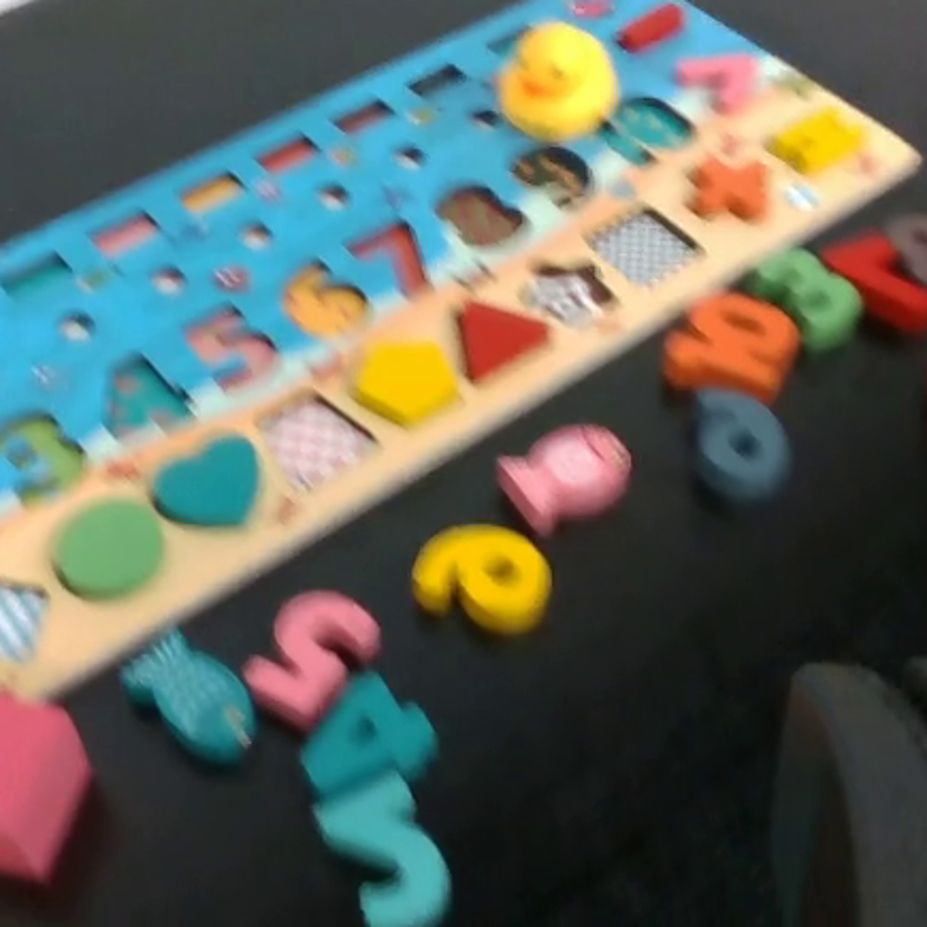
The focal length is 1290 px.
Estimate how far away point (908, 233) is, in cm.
48.1
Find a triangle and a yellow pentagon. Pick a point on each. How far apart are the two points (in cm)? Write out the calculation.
Triangle: pixel (495, 335), depth ≈ 45.3 cm
Yellow pentagon: pixel (403, 382), depth ≈ 43.9 cm
Offset in the image plane ≈ 3.6 cm
Depth offset = 45.3 - 43.9 = 1.4 cm
Distance = √(offset in the image plane² + depth offset²) = √(3.6² + 1.4²) = 3.9 cm
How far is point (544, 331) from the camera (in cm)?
45.5
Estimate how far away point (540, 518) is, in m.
0.40
